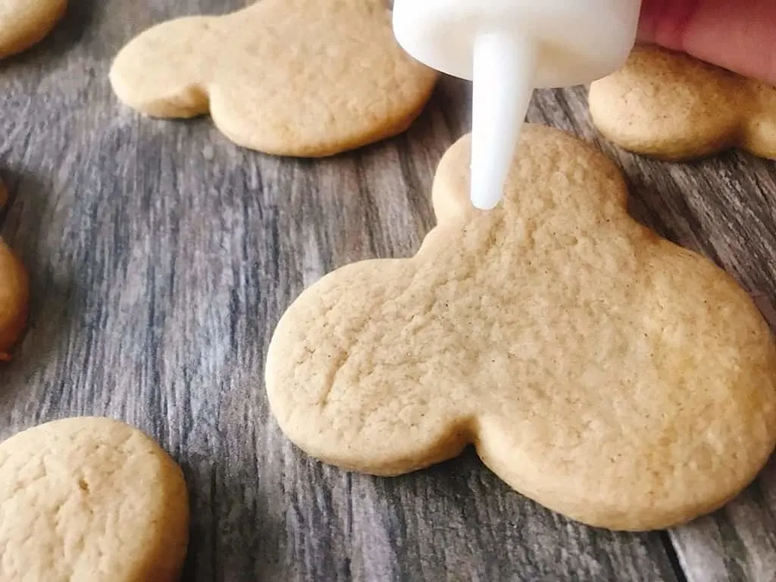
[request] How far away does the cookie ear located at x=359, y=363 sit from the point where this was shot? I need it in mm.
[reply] approx. 173 mm
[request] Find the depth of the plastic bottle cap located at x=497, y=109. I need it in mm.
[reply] approx. 158 mm
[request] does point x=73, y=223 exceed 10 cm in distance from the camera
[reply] yes
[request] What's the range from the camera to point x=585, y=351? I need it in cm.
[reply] approx. 17.3 cm
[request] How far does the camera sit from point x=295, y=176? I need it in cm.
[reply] approx. 20.8 cm
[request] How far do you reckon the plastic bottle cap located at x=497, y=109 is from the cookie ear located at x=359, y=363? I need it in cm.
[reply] approx. 4.0 cm
